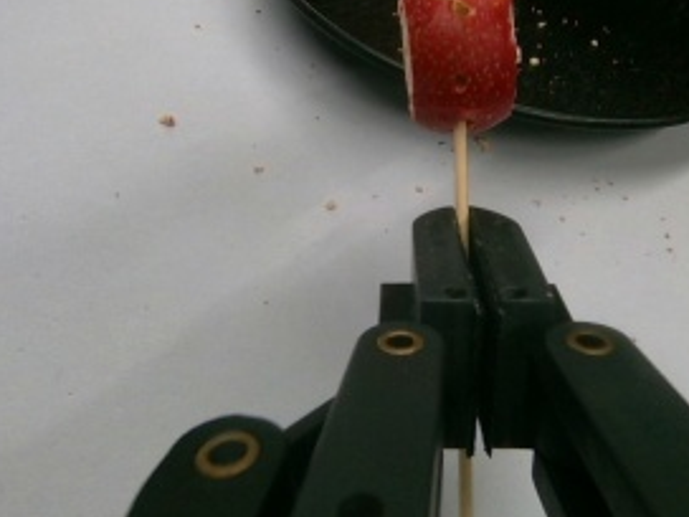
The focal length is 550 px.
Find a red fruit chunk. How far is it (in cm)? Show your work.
Location: (457, 1)
Endpoints: (403, 54), (514, 45)
Apparent span = sqrt((514 - 403)**2 + (54 - 45)**2) = 111 px
Physical span ~ 1.8 cm
Distance from the camera = focal length * physical span / apparent span = 550 * 1.8 / 111 = 8.9 cm
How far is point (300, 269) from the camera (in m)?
0.141
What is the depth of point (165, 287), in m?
0.132
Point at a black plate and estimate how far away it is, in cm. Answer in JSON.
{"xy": [639, 16], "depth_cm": 22.8}
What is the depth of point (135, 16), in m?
0.189
